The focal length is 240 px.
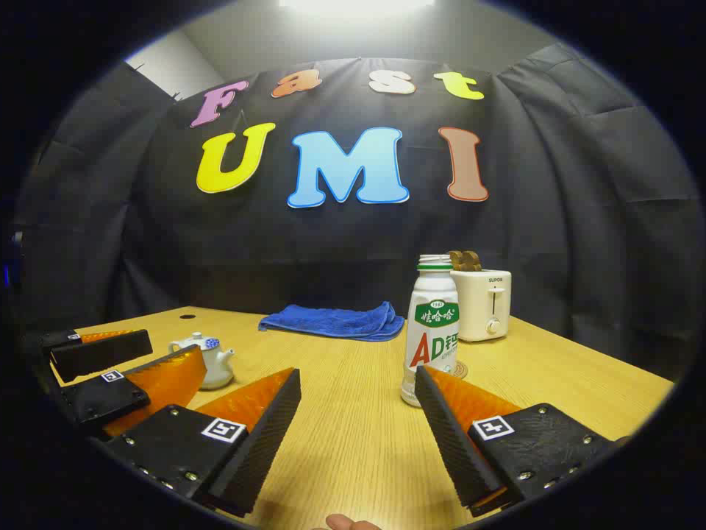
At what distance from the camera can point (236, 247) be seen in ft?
2.192

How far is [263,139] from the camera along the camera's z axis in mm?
656

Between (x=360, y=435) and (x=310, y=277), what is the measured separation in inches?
20.96

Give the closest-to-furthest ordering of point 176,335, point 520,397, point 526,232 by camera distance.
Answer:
1. point 520,397
2. point 176,335
3. point 526,232

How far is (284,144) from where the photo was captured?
0.652m

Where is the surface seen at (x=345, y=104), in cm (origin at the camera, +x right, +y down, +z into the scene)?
(-3.0, -65.8, 66.3)

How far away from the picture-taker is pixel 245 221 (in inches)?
25.97

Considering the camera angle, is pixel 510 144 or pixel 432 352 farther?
pixel 510 144

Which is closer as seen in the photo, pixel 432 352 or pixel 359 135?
pixel 432 352

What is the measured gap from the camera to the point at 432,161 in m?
0.636

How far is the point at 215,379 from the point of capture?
23.9 cm

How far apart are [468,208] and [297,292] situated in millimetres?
595

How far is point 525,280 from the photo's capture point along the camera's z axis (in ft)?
1.970

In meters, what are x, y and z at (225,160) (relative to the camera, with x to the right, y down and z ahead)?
(-0.446, -0.415, 0.662)

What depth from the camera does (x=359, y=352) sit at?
0.412 metres

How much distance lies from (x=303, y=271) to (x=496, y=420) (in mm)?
642

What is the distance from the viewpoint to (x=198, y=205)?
656mm

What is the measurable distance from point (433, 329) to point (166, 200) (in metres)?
0.942

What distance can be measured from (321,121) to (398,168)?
0.340 metres

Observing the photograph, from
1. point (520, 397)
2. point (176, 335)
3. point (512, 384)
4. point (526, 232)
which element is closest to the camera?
point (520, 397)

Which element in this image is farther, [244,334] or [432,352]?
[244,334]

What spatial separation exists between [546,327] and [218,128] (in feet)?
4.816

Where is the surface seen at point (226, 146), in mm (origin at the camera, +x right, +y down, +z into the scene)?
(-457, -488, 665)
